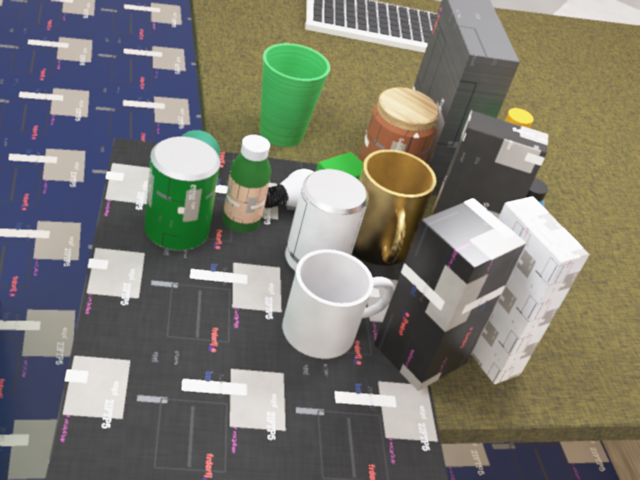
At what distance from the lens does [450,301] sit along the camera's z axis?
798 millimetres

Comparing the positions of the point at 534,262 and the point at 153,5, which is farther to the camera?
the point at 153,5

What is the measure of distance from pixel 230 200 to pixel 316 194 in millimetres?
124

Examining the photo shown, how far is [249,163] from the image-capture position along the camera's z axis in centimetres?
94.4

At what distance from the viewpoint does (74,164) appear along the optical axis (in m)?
2.388

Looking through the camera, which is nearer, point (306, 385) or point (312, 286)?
point (306, 385)

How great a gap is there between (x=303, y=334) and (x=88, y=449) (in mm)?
239

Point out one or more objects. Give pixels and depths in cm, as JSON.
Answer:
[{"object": "mug", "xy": [325, 319], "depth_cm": 84.5}, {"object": "cup", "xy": [290, 93], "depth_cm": 107.7}]

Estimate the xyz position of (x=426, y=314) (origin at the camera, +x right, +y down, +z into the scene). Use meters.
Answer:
(0.104, 0.073, 0.831)

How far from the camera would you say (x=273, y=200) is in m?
1.012

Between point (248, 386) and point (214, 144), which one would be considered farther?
point (214, 144)

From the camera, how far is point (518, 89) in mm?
1399

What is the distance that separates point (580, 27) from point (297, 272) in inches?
40.73

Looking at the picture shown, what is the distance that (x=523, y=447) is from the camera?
197.9cm

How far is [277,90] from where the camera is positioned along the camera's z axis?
3.544 ft

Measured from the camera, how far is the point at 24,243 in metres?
2.127

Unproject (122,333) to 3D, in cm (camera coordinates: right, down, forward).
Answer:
(-19.9, 9.4, 85.5)

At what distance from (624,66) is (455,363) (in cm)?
88.7
